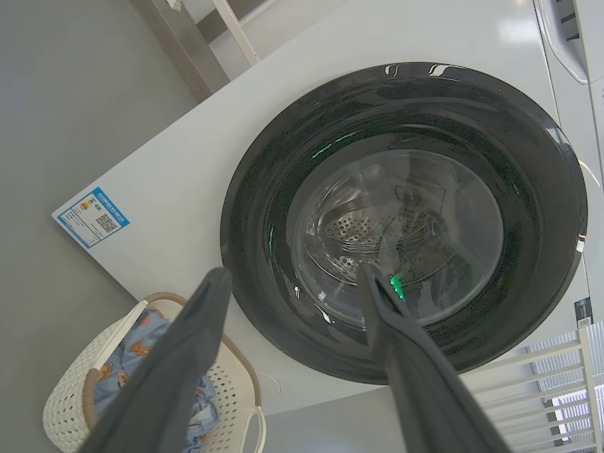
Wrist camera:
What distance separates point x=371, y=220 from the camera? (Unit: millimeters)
Its depth is about 505 mm.
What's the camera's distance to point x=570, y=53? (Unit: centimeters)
It's roughly 32.2 cm from the lens.
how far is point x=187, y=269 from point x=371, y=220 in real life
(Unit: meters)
About 0.311 m.
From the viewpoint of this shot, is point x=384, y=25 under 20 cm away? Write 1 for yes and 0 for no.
0
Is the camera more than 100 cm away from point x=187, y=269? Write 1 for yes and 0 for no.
0
